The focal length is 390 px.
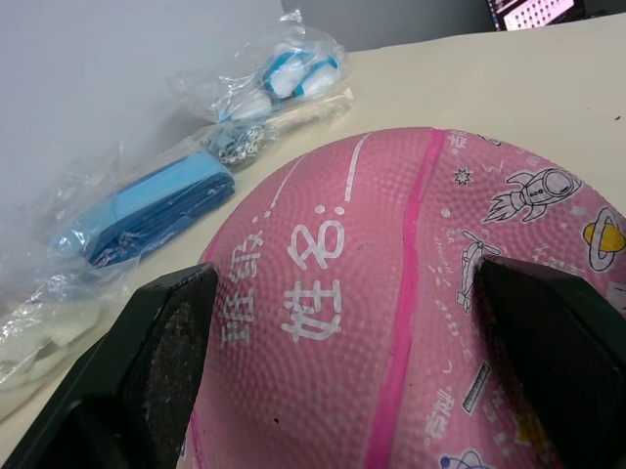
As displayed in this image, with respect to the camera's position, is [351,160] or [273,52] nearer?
[351,160]

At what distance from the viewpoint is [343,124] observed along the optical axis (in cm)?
52.6

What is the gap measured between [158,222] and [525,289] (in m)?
0.424

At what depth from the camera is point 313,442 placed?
0.075m

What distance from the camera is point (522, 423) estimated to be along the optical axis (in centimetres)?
7.8

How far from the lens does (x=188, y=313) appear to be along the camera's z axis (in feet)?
0.273

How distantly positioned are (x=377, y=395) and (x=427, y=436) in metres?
0.011

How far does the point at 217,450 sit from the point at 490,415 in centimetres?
6.2

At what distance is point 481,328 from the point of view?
88 mm

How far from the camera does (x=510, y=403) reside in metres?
0.080

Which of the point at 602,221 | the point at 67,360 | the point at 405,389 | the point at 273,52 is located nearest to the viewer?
the point at 405,389

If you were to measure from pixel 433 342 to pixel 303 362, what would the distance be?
28 mm

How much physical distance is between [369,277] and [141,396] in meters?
0.050

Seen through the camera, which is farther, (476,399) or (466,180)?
(466,180)

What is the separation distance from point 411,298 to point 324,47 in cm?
62.5

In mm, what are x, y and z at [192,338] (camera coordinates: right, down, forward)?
(-27, 24, 85)

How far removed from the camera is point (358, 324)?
3.16 inches

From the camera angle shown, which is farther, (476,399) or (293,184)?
(293,184)

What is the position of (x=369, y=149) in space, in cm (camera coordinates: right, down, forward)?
(1.7, -2.4, 11.8)

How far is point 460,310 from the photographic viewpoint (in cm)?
8.9

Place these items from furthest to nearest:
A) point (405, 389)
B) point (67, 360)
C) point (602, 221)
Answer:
point (67, 360) → point (602, 221) → point (405, 389)

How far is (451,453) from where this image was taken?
0.069m

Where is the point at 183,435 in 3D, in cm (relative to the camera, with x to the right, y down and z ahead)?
(-2.7, 4.2, 7.8)
